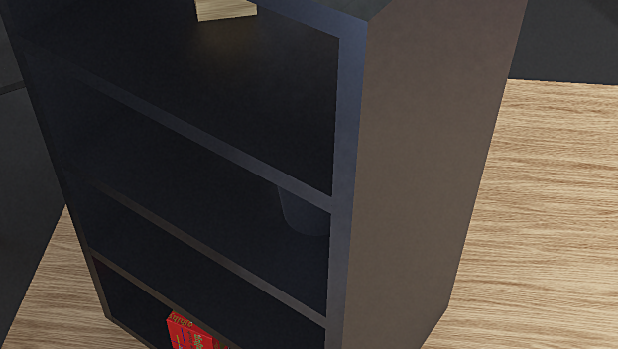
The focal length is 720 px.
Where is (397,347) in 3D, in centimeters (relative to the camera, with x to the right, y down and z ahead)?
(10.4, 20.4, 84.8)

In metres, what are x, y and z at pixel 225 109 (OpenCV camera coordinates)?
(-0.068, -0.053, 0.583)

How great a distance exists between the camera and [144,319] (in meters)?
0.986

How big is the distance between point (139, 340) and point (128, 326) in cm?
2.4

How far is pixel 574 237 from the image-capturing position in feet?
3.675

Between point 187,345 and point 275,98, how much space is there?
0.456 meters

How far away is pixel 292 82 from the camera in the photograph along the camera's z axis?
608 millimetres

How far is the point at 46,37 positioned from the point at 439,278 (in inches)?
20.85

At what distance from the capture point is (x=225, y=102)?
589 millimetres

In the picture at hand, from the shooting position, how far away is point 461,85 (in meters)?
0.605

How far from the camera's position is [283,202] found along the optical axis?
678mm

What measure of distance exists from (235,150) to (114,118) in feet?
1.007

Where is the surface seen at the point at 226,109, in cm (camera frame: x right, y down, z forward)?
(-6.7, -5.3, 58.3)

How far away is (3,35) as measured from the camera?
174.2 centimetres

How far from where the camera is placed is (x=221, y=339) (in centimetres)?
80.0

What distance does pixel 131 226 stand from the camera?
35.43 inches
